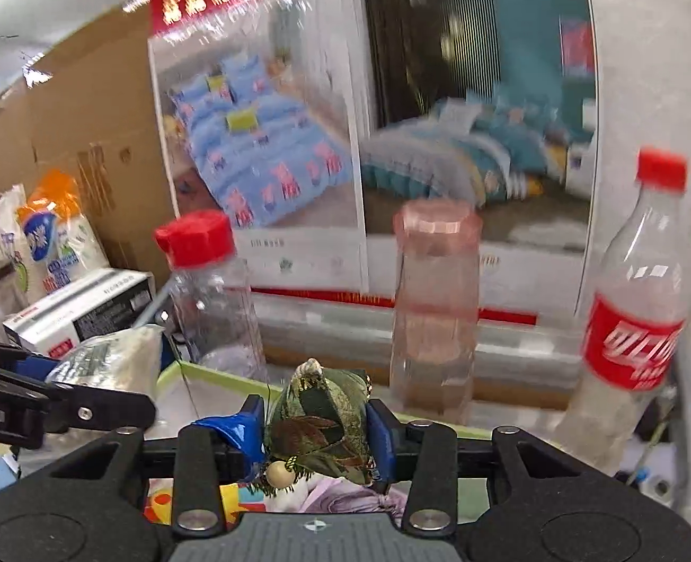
Looking at this photo, what's the depth of the swab bag at <118, 354>? Answer: 17.6 cm.
Tell which is farther away: the green box at <219, 376> or the spot at pixel <142, 52>. Answer: The spot at pixel <142, 52>.
For the spot at pixel <14, 324> and the spot at pixel <407, 363>, which is farther from the camera? Answer: The spot at pixel <14, 324>.
Find the depth of the spot at pixel <370, 139>. Answer: 31.4 cm.
From where this photo was taken, how far away is the spot at pixel <330, 78>? Answer: 29.9 cm.
